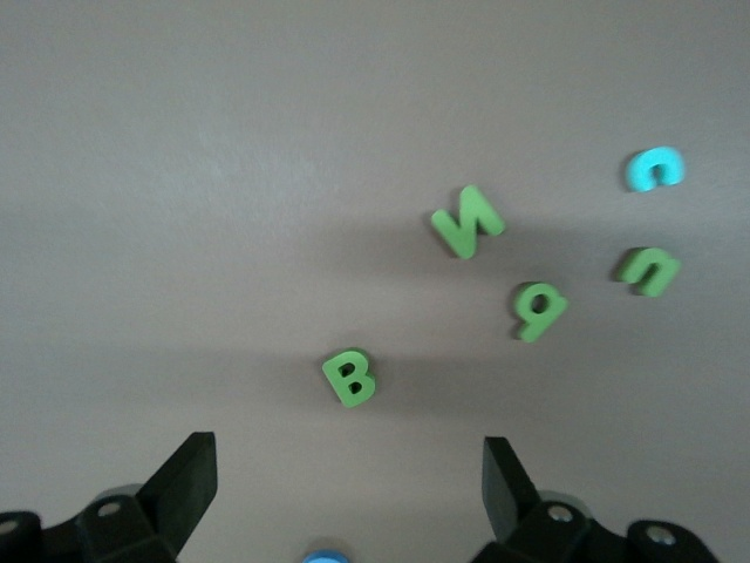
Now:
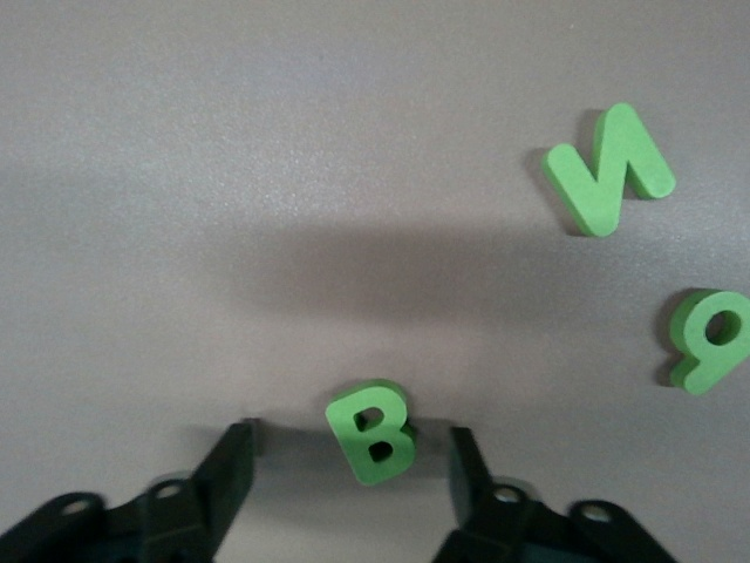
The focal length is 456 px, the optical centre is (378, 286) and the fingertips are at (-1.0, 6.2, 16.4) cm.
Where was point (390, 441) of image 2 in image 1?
[360, 381]
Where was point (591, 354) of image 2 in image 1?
[471, 324]
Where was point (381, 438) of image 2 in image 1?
[355, 380]
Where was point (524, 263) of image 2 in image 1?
[427, 276]
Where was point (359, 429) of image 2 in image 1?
[342, 376]
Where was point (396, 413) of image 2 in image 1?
[362, 365]
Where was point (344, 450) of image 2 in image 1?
[334, 388]
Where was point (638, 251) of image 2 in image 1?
[489, 264]
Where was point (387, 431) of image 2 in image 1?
[357, 375]
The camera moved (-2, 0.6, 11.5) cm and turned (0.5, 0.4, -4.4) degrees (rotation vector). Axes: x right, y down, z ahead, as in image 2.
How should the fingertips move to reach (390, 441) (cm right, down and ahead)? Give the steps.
In image 1: (360, 381)
Lens distortion: small
Corrected for the turn = (360, 381) rotated by (-0.5, -0.4, 4.4) degrees = (349, 383)
Shift in y = 383 - 441 = -58 px
Pixels from centre = 383 - 286 = 97 px
Depth = (focal length · move down - pixels from centre · move ahead) / shift = (456 · 0.6 - 97 · 11.5) / (-58) = (273.6 - 1115.5) / (-58) = -841.9 / (-58) = 14.5 cm
Right of the camera = (x - centre x) · depth / focal length = (390 - 378) · 14.5 / 456 = 0.4 cm
Down from the camera = (y - centre y) · depth / focal length = (441 - 286) · 14.5 / 456 = 4.9 cm
From the fingertips = (right, down, depth) - fingertips = (0.4, 4.9, 14.5) - (-1.0, 6.2, 16.4) = (1.4, -1.3, -1.9) cm
Between the fingers? maybe
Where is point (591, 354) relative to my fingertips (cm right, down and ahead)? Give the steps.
In image 1: (471, 324)
Lens distortion: small
Corrected for the turn = (471, 324) rotated by (-0.5, -0.4, 4.4) degrees = (464, 335)
Shift in x = 464 - 591 = -127 px
Pixels from centre = 464 - 378 = 86 px
Depth = (focal length · move right - pixels from centre · move ahead) / shift = (456 · (-2) - 86 · 11.5) / (-127) = (-912 - 989) / (-127) = -1901 / (-127) = 15.0 cm
Right of the camera = (x - centre x) · depth / focal length = (591 - 378) · 15.0 / 456 = 7.0 cm
Down from the camera = (y - centre y) · depth / focal length = (354 - 286) · 15.0 / 456 = 2.2 cm
From the fingertips = (right, down, depth) - fingertips = (7.0, 2.2, 15.0) - (-1.0, 6.2, 16.4) = (8.0, -4.0, -1.4) cm
Between the fingers? no
